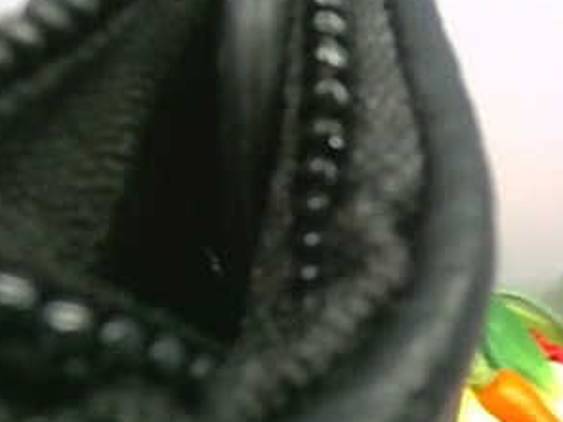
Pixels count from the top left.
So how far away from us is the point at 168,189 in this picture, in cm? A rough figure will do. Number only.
9
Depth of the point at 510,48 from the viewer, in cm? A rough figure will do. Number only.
59
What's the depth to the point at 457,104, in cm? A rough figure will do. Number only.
8
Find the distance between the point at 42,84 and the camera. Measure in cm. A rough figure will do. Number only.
7
